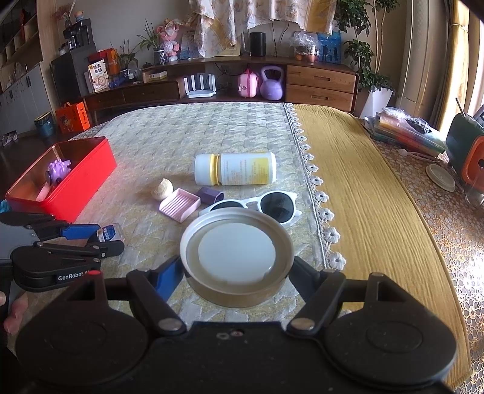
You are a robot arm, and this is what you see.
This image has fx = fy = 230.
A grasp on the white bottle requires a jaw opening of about 4 cm.
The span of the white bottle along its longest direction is 11 cm.
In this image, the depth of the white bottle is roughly 29 cm.
